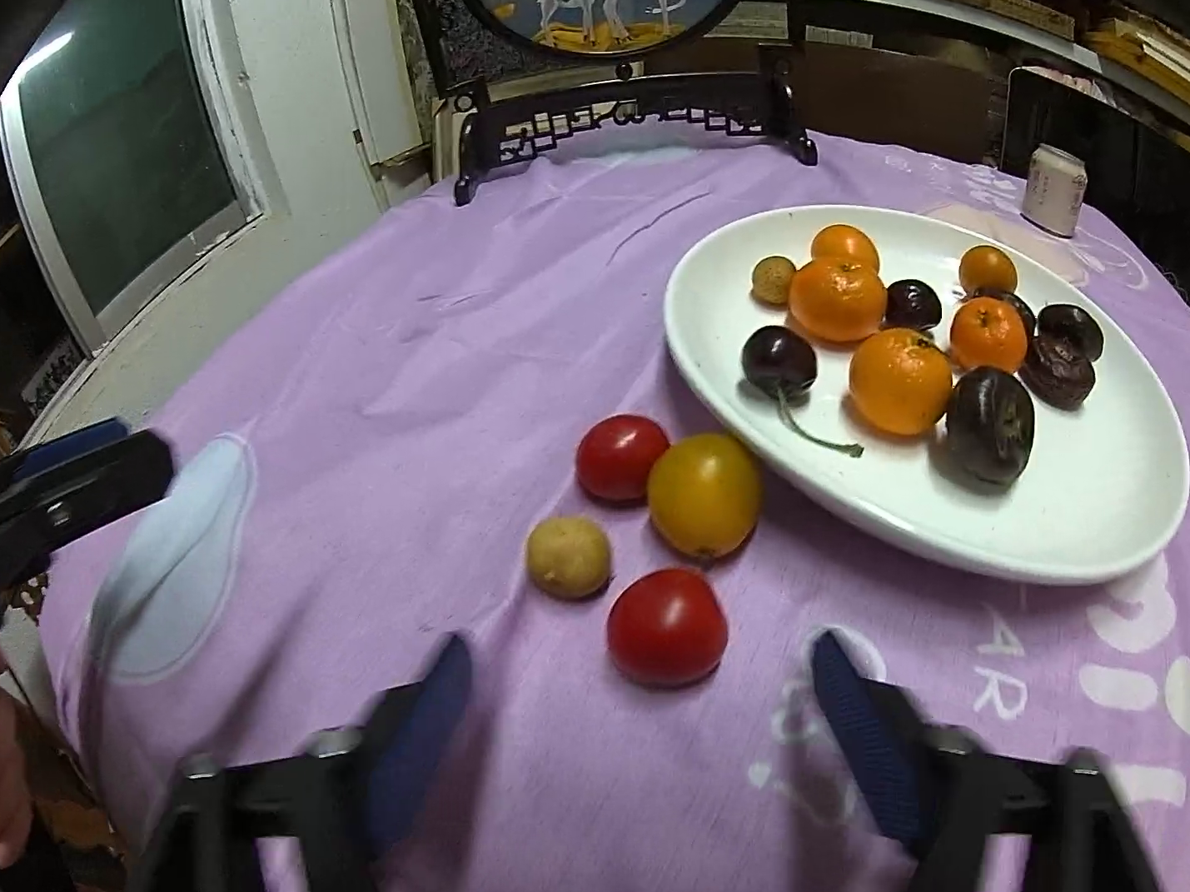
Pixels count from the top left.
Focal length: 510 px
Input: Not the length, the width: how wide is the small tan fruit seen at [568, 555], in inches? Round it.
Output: Best guess: 1in.
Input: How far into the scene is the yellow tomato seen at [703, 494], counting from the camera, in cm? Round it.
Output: It's 14cm away.
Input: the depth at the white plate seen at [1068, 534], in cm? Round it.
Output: About 14cm.
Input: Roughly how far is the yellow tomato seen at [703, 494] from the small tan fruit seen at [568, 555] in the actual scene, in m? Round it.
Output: Straight line: 0.04m.
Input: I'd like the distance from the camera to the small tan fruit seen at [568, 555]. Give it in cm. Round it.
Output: I'd estimate 15cm.
